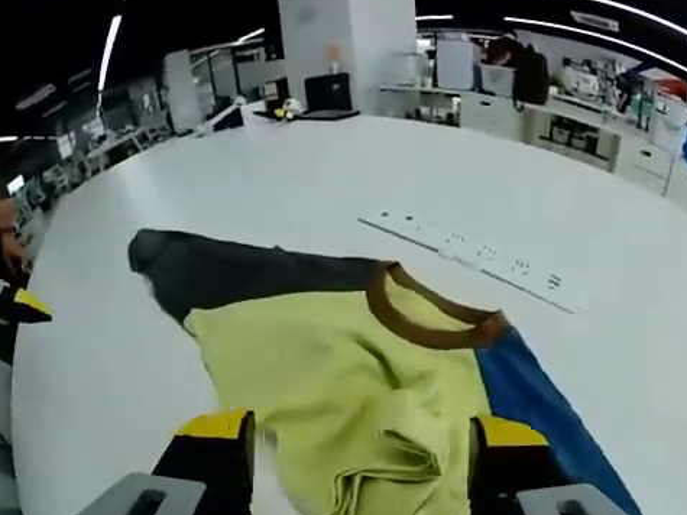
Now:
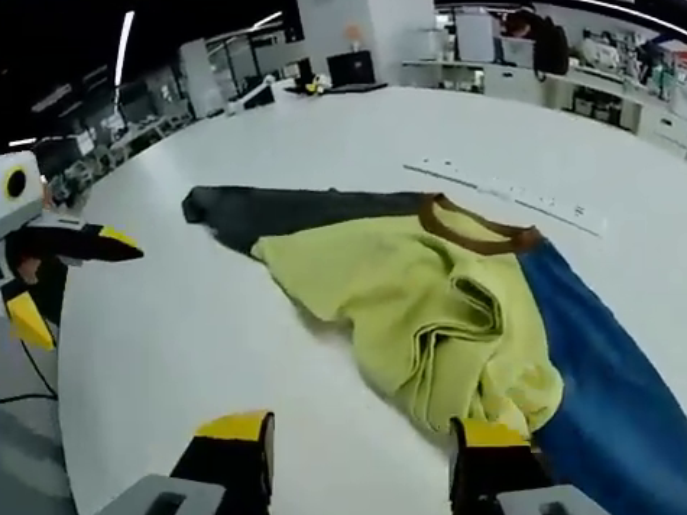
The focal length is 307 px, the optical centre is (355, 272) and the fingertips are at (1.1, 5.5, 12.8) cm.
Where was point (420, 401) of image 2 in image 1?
out of view
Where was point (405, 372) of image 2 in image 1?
[327, 508]
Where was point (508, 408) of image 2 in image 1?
out of view
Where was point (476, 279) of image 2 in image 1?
[406, 433]
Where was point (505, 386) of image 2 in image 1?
out of view
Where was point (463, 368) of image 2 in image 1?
out of view
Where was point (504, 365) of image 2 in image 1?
out of view
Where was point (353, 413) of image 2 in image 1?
out of view
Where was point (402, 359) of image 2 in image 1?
[325, 493]
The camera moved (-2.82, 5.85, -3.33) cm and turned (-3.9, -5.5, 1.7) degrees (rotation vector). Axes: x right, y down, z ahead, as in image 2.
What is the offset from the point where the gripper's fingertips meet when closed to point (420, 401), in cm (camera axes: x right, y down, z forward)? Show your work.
In image 1: out of view, so can't triangulate
Depth ≈ 16.0 cm
Right of the camera ≈ 3.7 cm
Down from the camera ≈ 7.2 cm
From the fingertips = (right, down, depth) − fingertips = (3.7, 7.2, 16.0) − (1.1, 5.5, 12.8) = (2.6, 1.7, 3.2) cm
Between the fingers? no
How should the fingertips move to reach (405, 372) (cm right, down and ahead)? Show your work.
In image 1: (327, 508)
Lens distortion: too large to triangulate
Depth ≈ 17.3 cm
Right of the camera ≈ 3.0 cm
Down from the camera ≈ 5.9 cm
From the fingertips = (right, down, depth) − fingertips = (3.0, 5.9, 17.3) − (1.1, 5.5, 12.8) = (1.9, 0.4, 4.5) cm
Between the fingers? no
